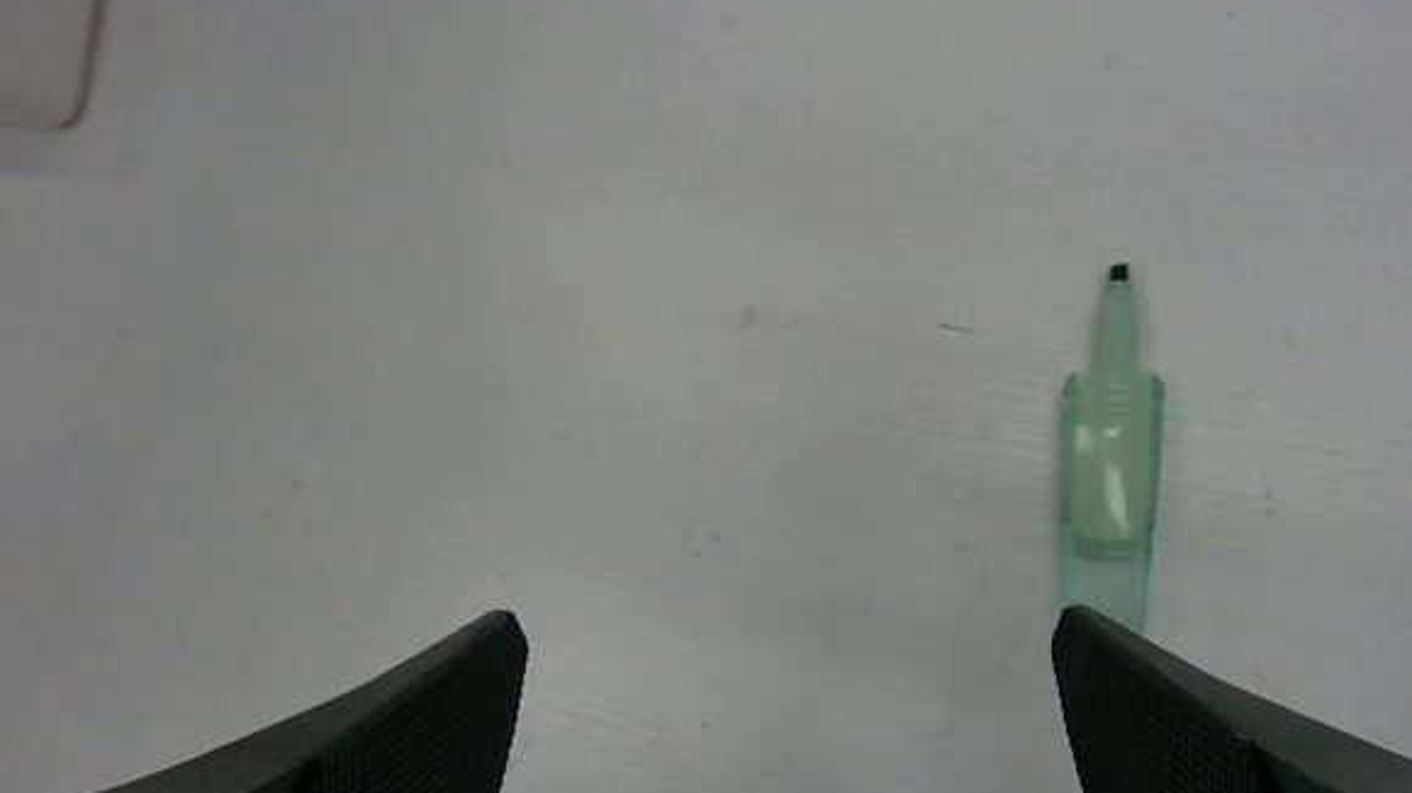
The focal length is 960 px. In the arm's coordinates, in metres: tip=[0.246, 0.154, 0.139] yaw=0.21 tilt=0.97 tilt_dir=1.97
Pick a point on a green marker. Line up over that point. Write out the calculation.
Green marker: at (1111, 405)
Going straight down, the gripper lands at: (916, 586)
Gap right in the picture ≈ 0.055 m
Gap up in the picture ≈ 0.050 m
Picture right, in the arm's axes = (cos(yaw), sin(yaw)) = (cos(0.21), sin(0.21)) = (0.978, 0.208)
Picture up, in the arm's axes = (-sin(yaw), cos(yaw)) = (-0.208, 0.978)
Move = gap right × picture right + gap up × picture up = 0.055 × (0.978, 0.208) + 0.050 × (-0.208, 0.978) = (0.043, 0.060) m
Target = tip + move = (0.246, 0.154) + (0.043, 0.060) = (0.289, 0.214) m
Length of the move = √(0.043² + 0.060²) = 0.074 m
Lined up to begin with (within 0.02 m)? 0.074 ≥ 0.02, so no
